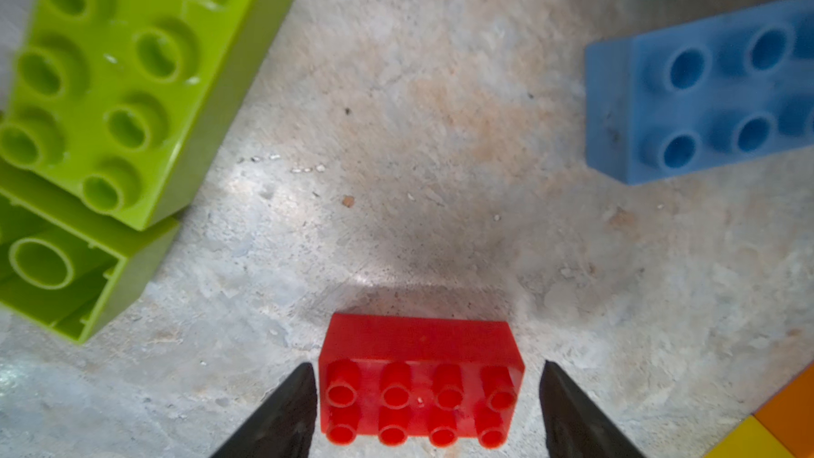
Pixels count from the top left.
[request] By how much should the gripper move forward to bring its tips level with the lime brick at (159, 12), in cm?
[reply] 0.7 cm
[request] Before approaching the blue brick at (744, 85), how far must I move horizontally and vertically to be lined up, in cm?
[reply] Right 7.2 cm, up 7.8 cm
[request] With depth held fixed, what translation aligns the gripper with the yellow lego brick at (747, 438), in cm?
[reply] Right 14.1 cm, down 5.9 cm
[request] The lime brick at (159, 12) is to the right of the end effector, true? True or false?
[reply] False
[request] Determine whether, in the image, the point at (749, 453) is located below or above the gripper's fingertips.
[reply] Below
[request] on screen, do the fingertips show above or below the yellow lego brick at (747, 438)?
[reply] Above
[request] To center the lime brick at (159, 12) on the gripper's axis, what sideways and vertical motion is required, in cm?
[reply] Left 5.3 cm, up 9.2 cm
